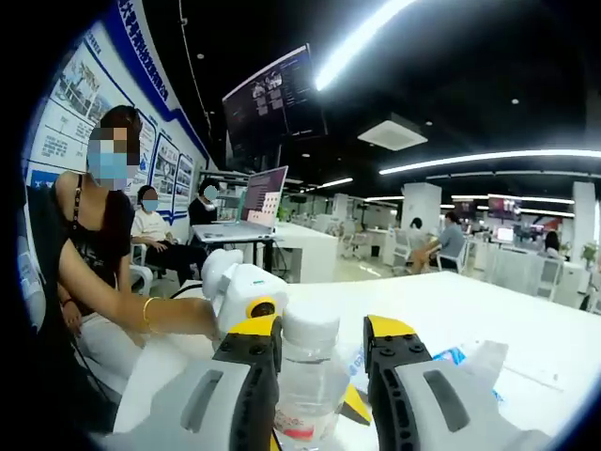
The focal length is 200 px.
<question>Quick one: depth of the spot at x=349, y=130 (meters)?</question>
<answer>About 3.479 meters</answer>
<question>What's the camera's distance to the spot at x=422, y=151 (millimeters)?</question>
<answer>About 3688 millimeters</answer>
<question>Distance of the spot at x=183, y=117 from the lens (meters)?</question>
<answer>About 2.387 meters</answer>
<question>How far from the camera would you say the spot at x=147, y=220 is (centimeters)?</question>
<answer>About 145.3 centimeters</answer>
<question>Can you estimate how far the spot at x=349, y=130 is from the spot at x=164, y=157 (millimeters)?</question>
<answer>About 3265 millimeters</answer>
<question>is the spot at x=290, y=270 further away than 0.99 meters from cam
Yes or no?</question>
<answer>Yes</answer>
